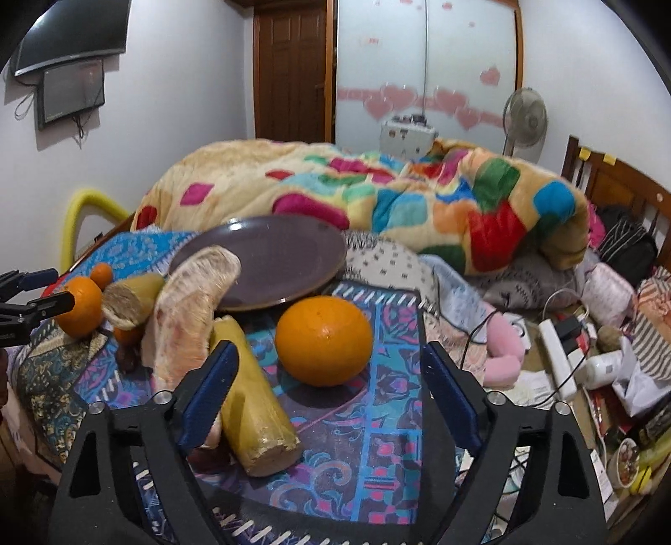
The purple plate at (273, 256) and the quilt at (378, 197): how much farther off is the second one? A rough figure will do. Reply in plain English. Approximately 25 cm.
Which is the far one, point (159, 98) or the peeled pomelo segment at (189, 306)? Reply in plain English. It would be point (159, 98).
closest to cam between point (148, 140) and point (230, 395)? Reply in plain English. Looks like point (230, 395).
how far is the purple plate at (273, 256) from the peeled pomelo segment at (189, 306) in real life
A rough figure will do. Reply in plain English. 15 cm or so.
